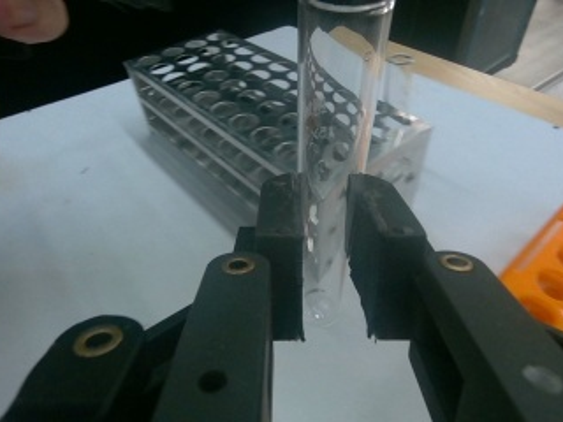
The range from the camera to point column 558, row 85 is 177.4 centimetres.
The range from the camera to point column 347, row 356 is 21.0 centimetres.
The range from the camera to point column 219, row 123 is 25.4 centimetres.
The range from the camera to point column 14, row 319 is 24.1 centimetres.
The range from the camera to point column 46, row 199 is 32.0 centimetres.
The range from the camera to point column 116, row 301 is 24.5 centimetres.
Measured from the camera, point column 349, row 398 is 19.4 centimetres away.
